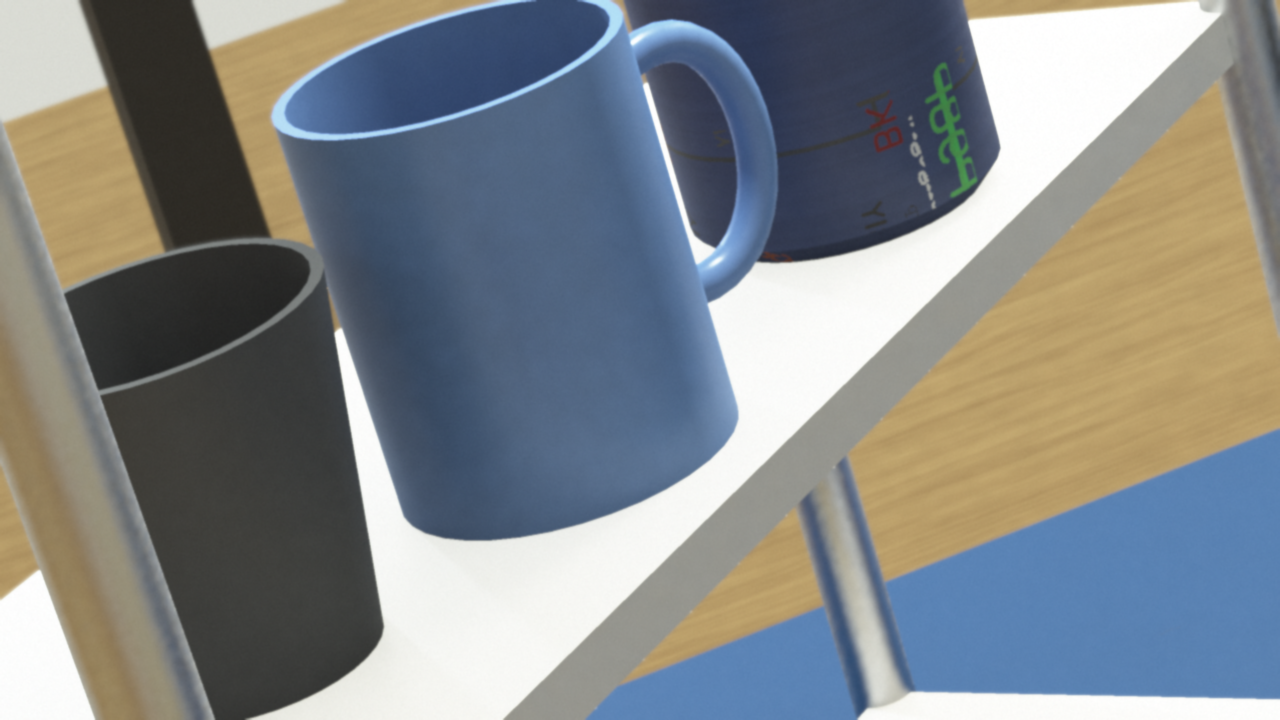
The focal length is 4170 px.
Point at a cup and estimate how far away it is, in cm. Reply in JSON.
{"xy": [240, 461], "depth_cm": 88.0}
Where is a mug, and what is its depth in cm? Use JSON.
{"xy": [525, 258], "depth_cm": 93.2}
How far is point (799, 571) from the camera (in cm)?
359.4
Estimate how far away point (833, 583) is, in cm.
132.6
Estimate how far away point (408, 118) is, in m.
1.00
